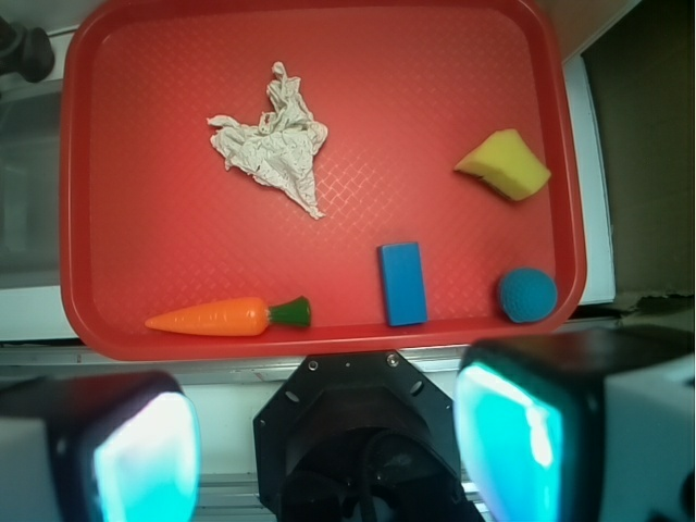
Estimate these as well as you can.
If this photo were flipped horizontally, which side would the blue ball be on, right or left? left
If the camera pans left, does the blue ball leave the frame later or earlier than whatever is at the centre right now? earlier
